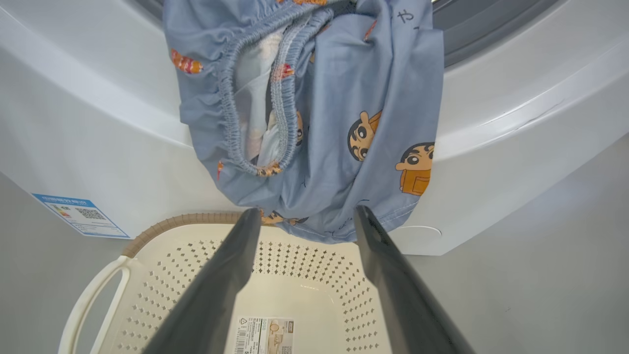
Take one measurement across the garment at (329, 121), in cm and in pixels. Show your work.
Actual size ≈ 17.8 cm
Endpoints: (182, 121), (437, 121)
Apparent size = 437 - 182 = 255 px
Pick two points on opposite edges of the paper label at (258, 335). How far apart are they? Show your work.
Actual size ≈ 7.7 cm
Endpoints: (236, 335), (292, 336)
Apparent size = sqrt((292 - 236)^2 + (336 - 335)^2) = 56 px
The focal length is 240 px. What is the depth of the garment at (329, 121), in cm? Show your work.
Distance from the camera = focal length * actual size / apparent size = 240 * 17.8 / 255 = 16.8 cm
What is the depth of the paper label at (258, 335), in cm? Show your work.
Distance from the camera = focal length * actual size / apparent size = 240 * 7.7 / 56 = 33.0 cm
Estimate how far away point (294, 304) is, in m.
0.363
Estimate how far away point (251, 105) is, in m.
0.154
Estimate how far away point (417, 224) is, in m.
0.345
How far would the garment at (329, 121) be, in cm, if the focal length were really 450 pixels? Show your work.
Distance from the camera = focal length * actual size / apparent size = 450 * 17.8 / 255 = 31.4 cm
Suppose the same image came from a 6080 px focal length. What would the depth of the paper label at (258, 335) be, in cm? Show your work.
Distance from the camera = focal length * actual size / apparent size = 6080 * 7.7 / 56 = 836.0 cm
